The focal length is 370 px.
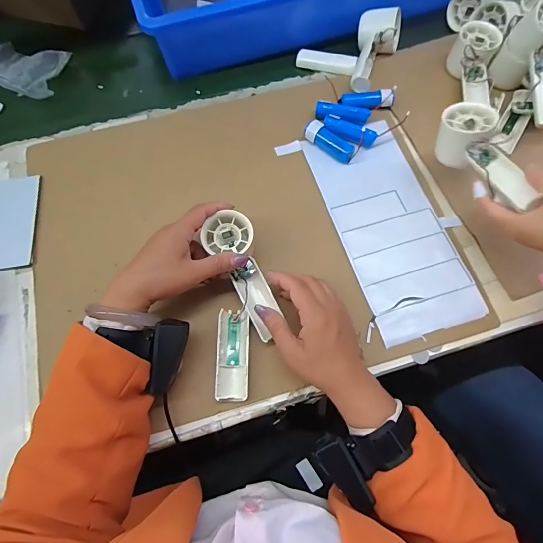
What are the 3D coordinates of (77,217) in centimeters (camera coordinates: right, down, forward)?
(-26.5, -7.3, 50.4)

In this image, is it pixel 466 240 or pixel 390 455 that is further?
pixel 466 240

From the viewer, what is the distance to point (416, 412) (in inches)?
14.61

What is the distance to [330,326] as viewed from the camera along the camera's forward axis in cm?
35.7

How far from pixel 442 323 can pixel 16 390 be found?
0.473m

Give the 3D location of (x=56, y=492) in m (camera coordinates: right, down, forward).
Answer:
(-0.173, 0.178, 0.298)

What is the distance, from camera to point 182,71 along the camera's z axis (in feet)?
1.859

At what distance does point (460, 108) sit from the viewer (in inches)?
16.82

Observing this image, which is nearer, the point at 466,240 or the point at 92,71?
the point at 466,240

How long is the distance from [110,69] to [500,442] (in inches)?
36.48

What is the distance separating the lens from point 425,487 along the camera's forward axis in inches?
12.79

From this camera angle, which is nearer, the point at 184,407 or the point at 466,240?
the point at 184,407

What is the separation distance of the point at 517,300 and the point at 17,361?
0.572 metres

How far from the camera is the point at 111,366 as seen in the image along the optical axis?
32.5cm

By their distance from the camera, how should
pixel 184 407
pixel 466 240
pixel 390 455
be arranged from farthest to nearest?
pixel 466 240 → pixel 184 407 → pixel 390 455

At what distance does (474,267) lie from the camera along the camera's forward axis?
44.3 cm

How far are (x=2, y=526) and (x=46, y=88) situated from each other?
1.846 ft

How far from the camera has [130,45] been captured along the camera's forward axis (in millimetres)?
684

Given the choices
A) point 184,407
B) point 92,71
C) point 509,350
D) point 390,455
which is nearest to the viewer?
point 390,455

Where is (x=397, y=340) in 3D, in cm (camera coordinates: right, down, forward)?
(14.0, 7.7, 41.2)

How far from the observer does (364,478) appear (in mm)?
355

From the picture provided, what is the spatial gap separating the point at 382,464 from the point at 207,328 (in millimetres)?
225

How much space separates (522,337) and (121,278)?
2.883 feet
